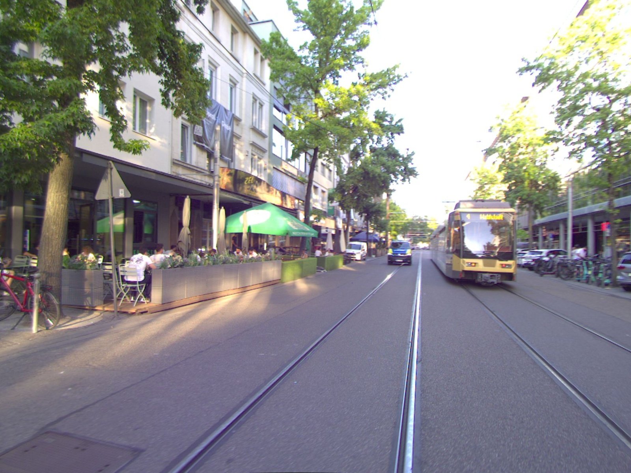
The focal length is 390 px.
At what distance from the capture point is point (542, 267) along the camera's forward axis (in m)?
25.7

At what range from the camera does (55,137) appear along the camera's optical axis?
22.8 feet

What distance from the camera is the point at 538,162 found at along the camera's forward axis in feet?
107

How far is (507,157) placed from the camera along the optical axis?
108ft

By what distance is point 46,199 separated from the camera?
274 inches

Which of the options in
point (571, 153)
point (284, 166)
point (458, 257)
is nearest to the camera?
point (458, 257)

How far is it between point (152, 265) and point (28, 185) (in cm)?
279

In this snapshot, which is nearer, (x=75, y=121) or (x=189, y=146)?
(x=75, y=121)

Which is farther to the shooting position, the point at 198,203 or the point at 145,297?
the point at 198,203

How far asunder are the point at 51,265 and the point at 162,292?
7.59 ft

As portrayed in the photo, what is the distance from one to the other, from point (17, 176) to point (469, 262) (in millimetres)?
13551

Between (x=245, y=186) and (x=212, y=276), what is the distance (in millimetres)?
9730

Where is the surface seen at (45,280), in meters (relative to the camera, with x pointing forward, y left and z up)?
(6.90, 4.96, -0.77)

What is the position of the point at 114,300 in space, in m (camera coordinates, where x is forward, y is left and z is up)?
(8.08, 4.29, -1.31)

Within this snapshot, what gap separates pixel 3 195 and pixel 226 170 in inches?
354

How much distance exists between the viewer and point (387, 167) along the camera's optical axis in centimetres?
3450

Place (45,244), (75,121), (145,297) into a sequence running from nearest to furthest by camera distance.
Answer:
(75,121) < (45,244) < (145,297)

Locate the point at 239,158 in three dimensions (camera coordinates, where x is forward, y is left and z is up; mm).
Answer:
(24334, 4850, 4748)

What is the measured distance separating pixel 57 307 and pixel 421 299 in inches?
333

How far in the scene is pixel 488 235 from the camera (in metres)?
19.7

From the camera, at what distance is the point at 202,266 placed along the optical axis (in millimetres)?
10237

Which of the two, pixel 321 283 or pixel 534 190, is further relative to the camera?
pixel 534 190

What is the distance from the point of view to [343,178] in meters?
34.1
